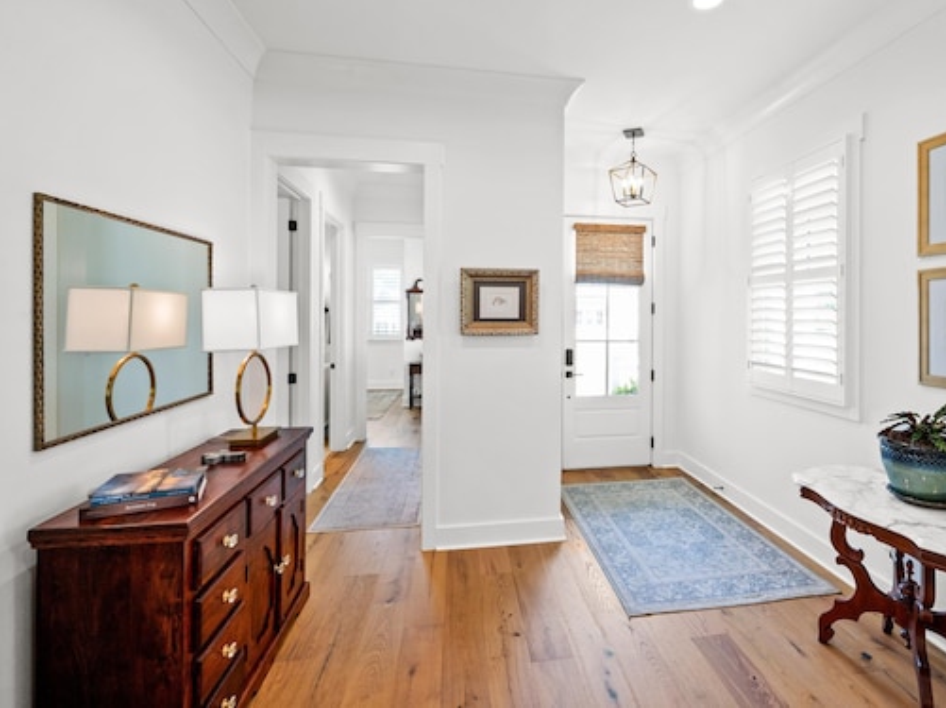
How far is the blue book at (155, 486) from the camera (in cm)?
149.2
